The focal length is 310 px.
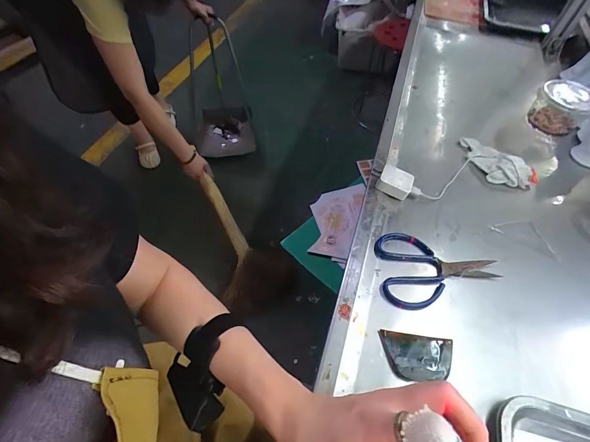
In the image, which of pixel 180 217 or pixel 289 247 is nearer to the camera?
pixel 289 247

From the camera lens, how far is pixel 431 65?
854 millimetres

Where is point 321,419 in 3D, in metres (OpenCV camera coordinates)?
(0.020, 0.147, 0.230)

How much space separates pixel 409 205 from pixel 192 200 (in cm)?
88.4

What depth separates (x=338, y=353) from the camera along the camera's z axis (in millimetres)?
383

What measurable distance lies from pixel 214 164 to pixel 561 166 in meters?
1.27

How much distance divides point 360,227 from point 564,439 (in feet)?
1.11

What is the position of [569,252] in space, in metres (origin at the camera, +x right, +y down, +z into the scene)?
(0.438, 0.051, 0.496)

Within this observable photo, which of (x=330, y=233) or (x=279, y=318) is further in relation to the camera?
(x=279, y=318)

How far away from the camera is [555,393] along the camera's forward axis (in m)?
0.39

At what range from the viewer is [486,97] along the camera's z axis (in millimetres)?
1046

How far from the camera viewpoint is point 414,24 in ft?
3.09

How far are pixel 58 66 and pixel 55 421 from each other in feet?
4.37

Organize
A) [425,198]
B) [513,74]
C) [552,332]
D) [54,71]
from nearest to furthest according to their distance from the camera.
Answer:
[552,332]
[425,198]
[513,74]
[54,71]

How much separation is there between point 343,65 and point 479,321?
6.774 feet

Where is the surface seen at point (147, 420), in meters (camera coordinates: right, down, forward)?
(-0.110, 0.148, 0.230)

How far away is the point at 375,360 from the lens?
38.8 cm

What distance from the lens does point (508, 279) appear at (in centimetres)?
45.8

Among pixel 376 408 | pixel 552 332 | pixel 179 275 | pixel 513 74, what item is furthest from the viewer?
pixel 513 74

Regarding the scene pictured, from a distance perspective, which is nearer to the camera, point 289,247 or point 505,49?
point 289,247

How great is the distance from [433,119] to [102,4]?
100.0 centimetres

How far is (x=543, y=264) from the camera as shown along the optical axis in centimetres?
47.9

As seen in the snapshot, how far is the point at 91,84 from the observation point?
3.663 ft
